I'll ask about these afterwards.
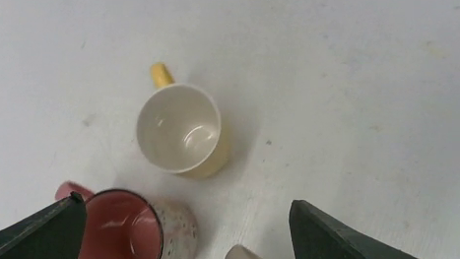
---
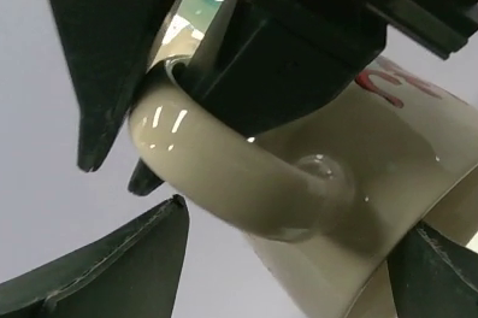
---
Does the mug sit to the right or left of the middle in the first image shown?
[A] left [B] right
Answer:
A
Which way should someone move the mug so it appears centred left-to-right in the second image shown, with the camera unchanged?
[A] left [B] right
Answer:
A
